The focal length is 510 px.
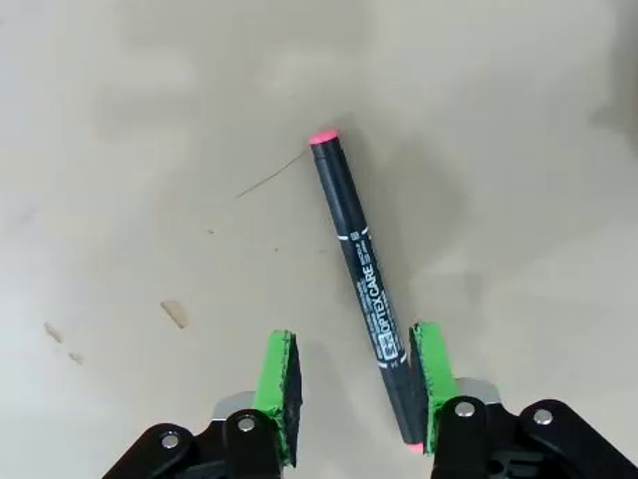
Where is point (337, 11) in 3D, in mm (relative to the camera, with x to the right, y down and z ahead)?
(5, -70, 145)

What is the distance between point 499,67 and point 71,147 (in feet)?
0.484

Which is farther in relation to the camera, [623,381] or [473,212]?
[623,381]

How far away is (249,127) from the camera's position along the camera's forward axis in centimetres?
15.9

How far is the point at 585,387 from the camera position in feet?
0.636

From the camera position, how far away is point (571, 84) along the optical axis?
0.494ft

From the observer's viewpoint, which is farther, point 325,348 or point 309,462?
point 309,462

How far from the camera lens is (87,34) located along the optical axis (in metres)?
0.148

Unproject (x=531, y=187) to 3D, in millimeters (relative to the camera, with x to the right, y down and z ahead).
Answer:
(73, -17, 164)

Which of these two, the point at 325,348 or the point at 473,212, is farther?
the point at 325,348

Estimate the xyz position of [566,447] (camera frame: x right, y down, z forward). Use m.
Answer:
(0.050, 0.043, 0.089)

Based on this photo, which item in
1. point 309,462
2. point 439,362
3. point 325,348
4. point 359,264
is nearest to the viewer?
point 439,362

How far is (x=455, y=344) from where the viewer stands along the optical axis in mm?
186

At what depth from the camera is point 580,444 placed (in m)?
0.089

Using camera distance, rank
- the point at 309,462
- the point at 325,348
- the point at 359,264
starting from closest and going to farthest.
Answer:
1. the point at 359,264
2. the point at 325,348
3. the point at 309,462

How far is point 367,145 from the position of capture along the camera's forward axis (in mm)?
160

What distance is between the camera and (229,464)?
9.4 cm

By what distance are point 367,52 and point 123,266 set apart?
0.374 feet

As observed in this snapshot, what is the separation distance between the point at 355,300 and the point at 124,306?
88 millimetres

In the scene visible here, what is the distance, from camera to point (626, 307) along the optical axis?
0.180m

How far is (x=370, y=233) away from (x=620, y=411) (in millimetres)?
153

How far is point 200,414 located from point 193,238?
8.0cm
